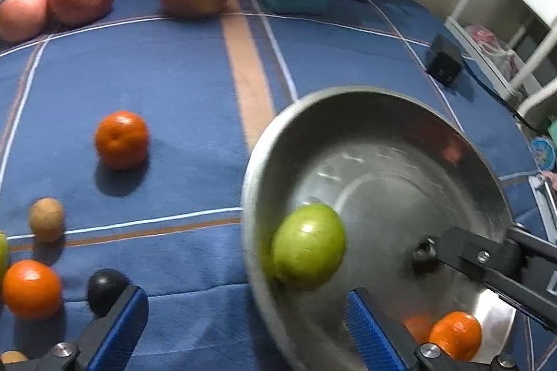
**Question:** Express, in the camera's frame, the shift needed to bring the green apple at pixel (x=309, y=242) to the location of the orange at pixel (x=31, y=289): left/right, up/down, forward/back. I need it in mm. Use signs: + is right and down and forward.
**Answer:** (-142, +25, -23)

**Question:** Would a 80 millimetres gap between the fingers be too small for the green apple? Yes or no?
**Answer:** No

